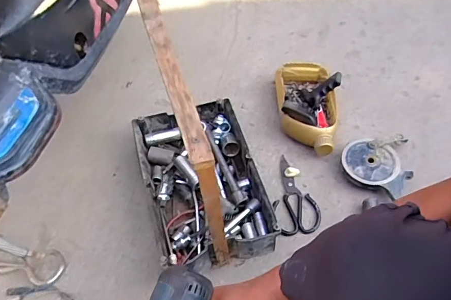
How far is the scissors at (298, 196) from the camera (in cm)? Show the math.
Opposite edges: (283, 155), (285, 236)
True size across the line of sight ≈ 17.3 cm
Size in pixels = √((285 − 283)² + (236 − 155)²) = 81 px
Focal length ≈ 390 px
Depth = focal length × true size ÷ size in pixels = 390 × 17.3 ÷ 81 = 83.3 cm
